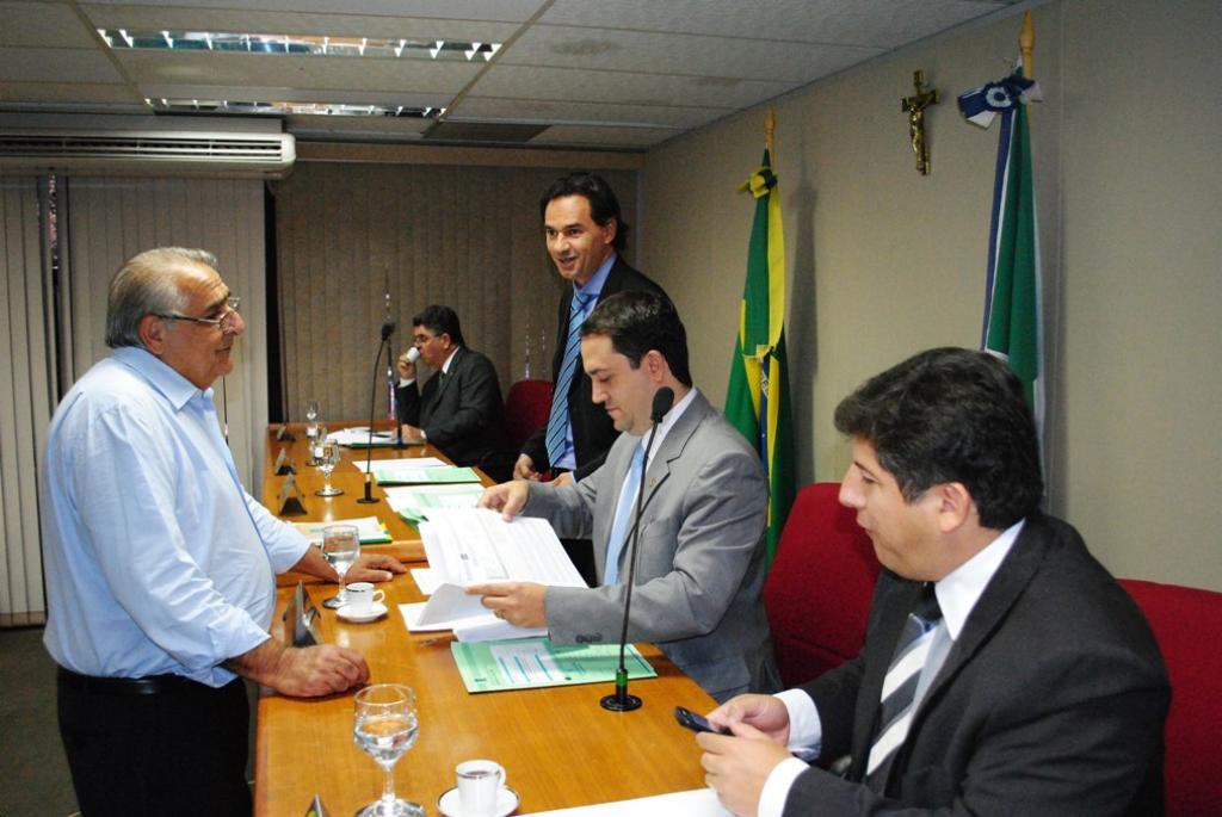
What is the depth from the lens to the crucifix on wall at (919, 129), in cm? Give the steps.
Opposite edges: (918, 69), (924, 176)
Actual size across the view ≈ 36.1 cm
Size in pixels = √((924 − 918)² + (176 − 69)²) = 107 px
Focal length ≈ 1010 px
Distance = focal length × actual size ÷ size in pixels = 1010 × 36.1 ÷ 107 = 340.8 cm
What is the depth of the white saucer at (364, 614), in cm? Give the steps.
Opposite edges: (335, 615), (387, 608)
Actual size across the view ≈ 11.0 cm
Size in pixels = √((387 − 335)² + (615 − 608)²) = 52 px
Distance = focal length × actual size ÷ size in pixels = 1010 × 11.0 ÷ 52 = 213.7 cm
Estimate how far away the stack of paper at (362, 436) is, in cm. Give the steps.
Opposite edges: (327, 438), (397, 435)
Actual size across the view ≈ 35.4 cm
Size in pixels = √((397 − 327)² + (438 − 435)²) = 70 px
Distance = focal length × actual size ÷ size in pixels = 1010 × 35.4 ÷ 70 = 510.8 cm
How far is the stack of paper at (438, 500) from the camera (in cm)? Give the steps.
Opposite edges: (385, 495), (484, 490)
Actual size across the view ≈ 32.1 cm
Size in pixels = √((484 − 385)² + (495 − 490)²) = 99 px
Distance = focal length × actual size ÷ size in pixels = 1010 × 32.1 ÷ 99 = 327.5 cm
